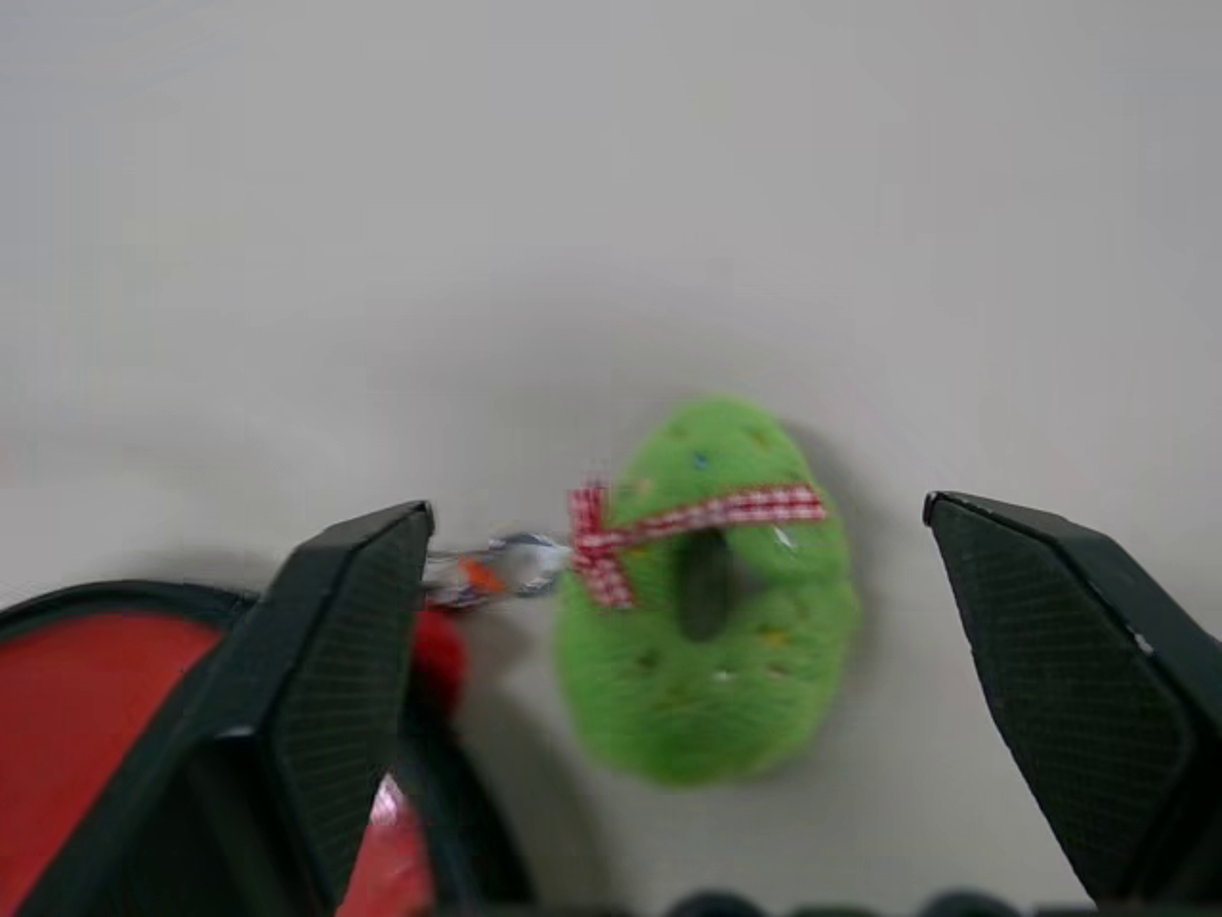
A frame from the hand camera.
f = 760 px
Q1. I'd like to know the width of the green pom-pom charm. Answer in a sentence.
A1. It's about 5.9cm across.

